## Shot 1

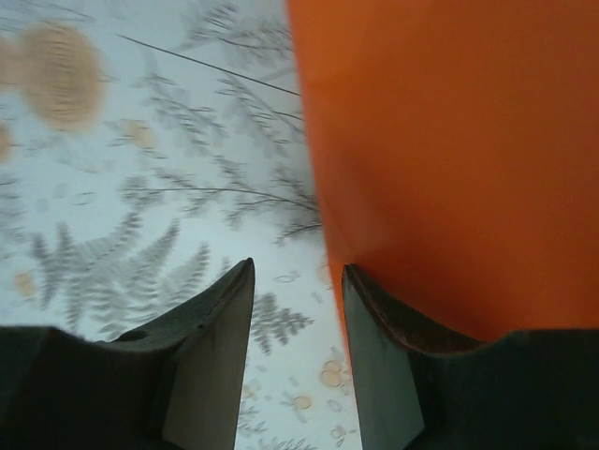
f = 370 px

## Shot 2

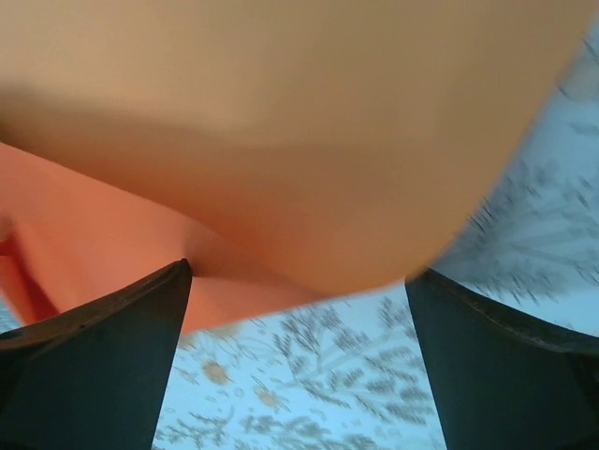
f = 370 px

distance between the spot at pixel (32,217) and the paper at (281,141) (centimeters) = 15.0
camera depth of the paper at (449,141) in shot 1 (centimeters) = 13.6
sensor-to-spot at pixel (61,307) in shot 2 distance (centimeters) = 22.1
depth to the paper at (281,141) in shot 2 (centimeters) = 14.3
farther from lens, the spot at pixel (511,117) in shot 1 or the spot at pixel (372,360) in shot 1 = spot at pixel (511,117) in shot 1
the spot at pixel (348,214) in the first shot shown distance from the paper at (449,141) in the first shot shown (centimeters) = 4.9
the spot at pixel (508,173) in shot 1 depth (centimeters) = 13.3
